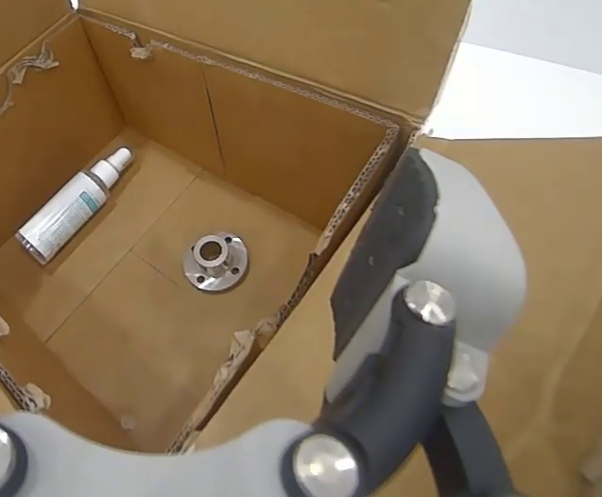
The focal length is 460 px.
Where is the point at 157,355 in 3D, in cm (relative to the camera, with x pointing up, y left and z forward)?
(-8.6, 11.3, 36.3)

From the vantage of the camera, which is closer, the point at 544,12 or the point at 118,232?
the point at 118,232

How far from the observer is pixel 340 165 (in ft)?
1.056

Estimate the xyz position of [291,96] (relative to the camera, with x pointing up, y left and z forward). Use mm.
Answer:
(97, 5, 293)

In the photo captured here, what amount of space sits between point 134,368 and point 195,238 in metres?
0.120

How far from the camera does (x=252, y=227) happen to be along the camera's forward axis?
1.358ft

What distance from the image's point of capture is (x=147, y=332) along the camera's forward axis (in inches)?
14.61

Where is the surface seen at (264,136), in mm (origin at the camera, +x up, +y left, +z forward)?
(83, 27, 344)

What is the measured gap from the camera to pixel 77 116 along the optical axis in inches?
15.59

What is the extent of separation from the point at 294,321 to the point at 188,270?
198 mm

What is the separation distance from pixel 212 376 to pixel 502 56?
17.08 inches

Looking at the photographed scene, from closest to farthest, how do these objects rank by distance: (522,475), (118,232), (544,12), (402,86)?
(522,475) → (402,86) → (118,232) → (544,12)

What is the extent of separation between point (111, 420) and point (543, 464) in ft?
0.913

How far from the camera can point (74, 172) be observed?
43.0 centimetres

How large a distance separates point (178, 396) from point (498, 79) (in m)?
0.428

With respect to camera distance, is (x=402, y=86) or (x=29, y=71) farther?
(x=29, y=71)

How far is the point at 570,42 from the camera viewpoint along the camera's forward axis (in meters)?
1.391

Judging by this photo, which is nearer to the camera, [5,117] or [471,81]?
[5,117]

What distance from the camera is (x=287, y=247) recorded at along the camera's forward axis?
0.404 meters

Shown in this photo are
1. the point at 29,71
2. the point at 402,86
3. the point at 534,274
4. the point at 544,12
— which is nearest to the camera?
the point at 534,274

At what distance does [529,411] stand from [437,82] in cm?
15.4

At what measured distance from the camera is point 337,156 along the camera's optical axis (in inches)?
12.39

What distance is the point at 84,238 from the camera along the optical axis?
409 millimetres
